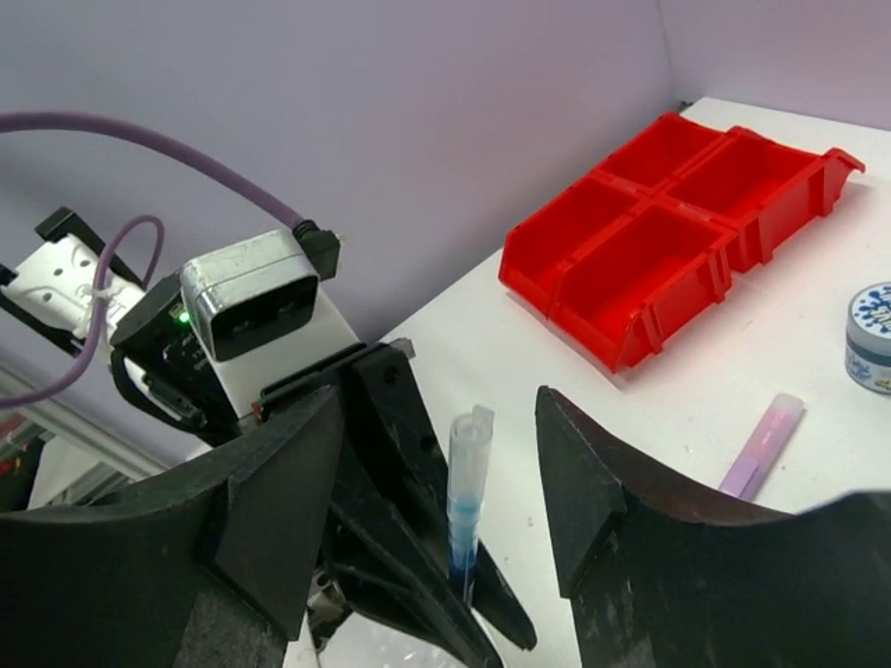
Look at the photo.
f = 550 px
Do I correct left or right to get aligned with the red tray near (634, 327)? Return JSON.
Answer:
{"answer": "right"}
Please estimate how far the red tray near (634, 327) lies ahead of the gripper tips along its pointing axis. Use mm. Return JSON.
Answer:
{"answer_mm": 263}
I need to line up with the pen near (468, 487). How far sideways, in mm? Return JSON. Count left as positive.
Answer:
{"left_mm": -9}
